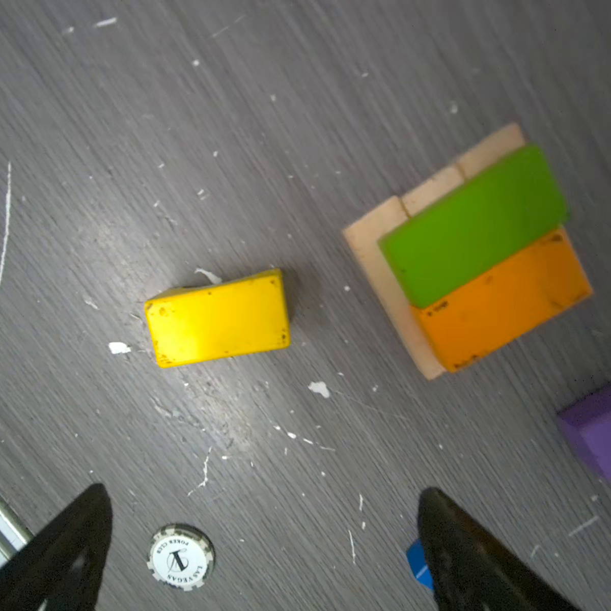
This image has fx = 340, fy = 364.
(1) With a horizontal ruler's zero at the left edge of the photo, which has the larger reading, the yellow arch block seen at (229, 319) or the green brick seen at (507, 206)?
Solution: The green brick.
(2) If the green brick seen at (507, 206) and the yellow arch block seen at (229, 319) traded places, would the yellow arch block seen at (229, 319) end up to the left or right of the green brick seen at (507, 206)?
Solution: Right.
